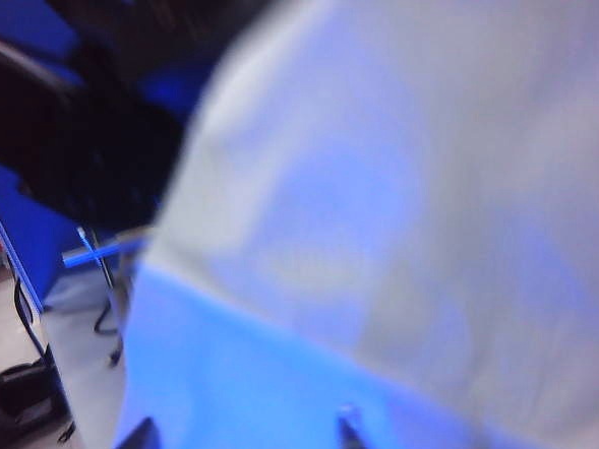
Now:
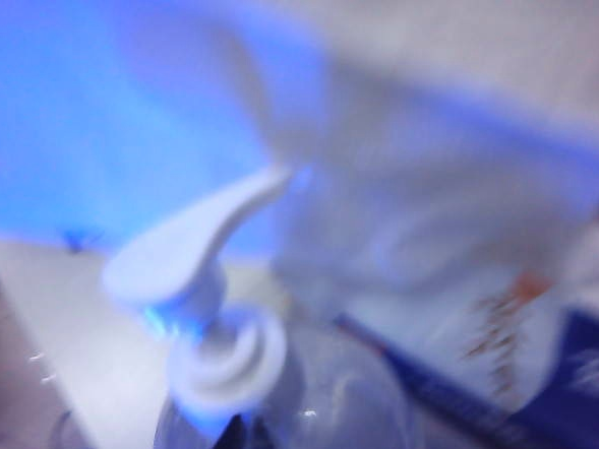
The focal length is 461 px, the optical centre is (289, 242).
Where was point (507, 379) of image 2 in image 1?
out of view
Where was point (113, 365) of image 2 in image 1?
out of view
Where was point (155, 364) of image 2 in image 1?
out of view
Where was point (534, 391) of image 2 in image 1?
out of view
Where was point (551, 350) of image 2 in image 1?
out of view
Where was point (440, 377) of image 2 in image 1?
out of view
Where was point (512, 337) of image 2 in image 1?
out of view
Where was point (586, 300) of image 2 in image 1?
out of view
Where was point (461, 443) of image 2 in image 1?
out of view
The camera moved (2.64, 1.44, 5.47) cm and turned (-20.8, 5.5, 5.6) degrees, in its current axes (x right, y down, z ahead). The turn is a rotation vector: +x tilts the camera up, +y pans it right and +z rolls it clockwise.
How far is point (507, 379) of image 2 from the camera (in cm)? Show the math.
In image 1: out of view, so can't triangulate
Depth by eye ≈ 15.5 cm
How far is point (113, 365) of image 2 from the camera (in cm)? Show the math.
In image 1: out of view, so can't triangulate
Depth by eye ≈ 27.4 cm
